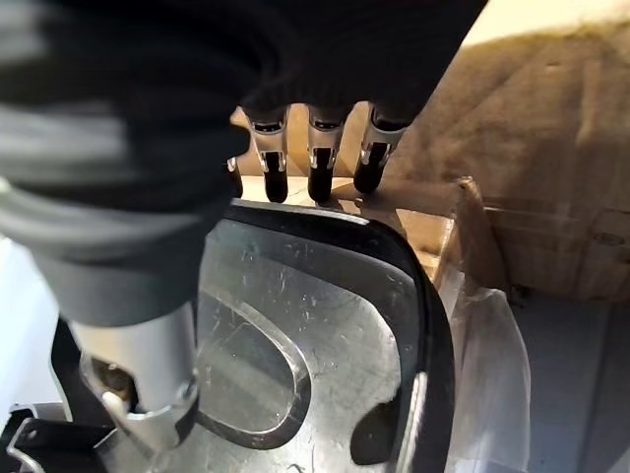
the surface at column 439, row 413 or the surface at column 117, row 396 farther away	surface at column 439, row 413
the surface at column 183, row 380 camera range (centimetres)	7
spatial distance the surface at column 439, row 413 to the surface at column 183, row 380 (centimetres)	7
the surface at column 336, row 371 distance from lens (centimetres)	11
